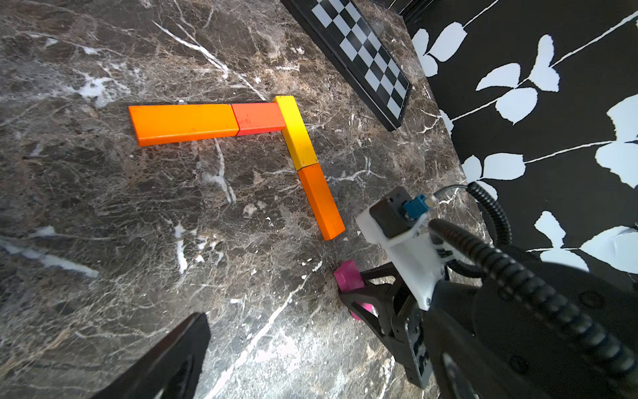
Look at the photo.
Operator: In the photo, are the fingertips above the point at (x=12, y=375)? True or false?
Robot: true
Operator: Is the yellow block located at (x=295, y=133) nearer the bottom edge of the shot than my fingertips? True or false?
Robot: false
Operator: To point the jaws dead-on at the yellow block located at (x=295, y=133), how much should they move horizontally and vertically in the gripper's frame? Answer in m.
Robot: 0.022 m to the left, 0.023 m up
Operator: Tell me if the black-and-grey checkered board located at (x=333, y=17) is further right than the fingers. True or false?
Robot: true
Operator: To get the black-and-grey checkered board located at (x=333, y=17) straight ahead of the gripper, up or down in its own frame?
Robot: up
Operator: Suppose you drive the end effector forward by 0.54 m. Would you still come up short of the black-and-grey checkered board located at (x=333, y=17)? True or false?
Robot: false
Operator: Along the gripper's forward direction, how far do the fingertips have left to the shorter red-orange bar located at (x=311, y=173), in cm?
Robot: 20.1 cm
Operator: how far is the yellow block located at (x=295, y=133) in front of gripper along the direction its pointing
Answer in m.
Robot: 0.223 m
